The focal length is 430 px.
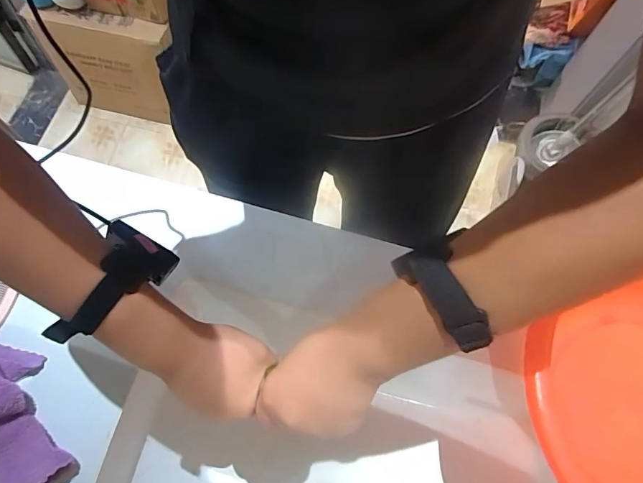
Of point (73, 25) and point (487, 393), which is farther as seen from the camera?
point (73, 25)

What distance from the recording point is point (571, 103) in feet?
5.080

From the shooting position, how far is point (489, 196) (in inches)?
60.02

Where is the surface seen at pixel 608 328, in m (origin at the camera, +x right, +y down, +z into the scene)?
(0.356, 0.114, 0.588)

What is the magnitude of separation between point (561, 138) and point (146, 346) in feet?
4.522

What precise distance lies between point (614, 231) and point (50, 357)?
0.575 metres

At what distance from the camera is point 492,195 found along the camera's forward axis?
152.0 cm

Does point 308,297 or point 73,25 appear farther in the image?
point 73,25

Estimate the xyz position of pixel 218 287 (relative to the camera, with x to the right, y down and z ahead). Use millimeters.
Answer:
(-140, 62, 551)

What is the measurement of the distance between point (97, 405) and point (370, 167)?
466 millimetres

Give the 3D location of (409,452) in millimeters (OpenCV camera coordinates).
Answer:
(122, 304, 608)

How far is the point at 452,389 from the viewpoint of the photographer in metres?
0.587

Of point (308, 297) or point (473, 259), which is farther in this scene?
point (308, 297)

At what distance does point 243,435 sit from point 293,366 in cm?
28.9

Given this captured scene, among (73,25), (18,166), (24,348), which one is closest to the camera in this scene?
(18,166)

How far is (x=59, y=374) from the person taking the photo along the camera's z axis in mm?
485

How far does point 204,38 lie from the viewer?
435 mm

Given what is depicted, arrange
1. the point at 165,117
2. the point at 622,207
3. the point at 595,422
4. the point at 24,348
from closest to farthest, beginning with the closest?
the point at 622,207
the point at 24,348
the point at 595,422
the point at 165,117

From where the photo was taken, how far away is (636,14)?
137.4 cm

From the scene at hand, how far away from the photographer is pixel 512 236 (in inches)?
11.50

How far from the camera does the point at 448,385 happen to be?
58.7 cm

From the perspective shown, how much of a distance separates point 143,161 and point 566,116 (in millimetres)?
1411

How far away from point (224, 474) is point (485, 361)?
0.379 m
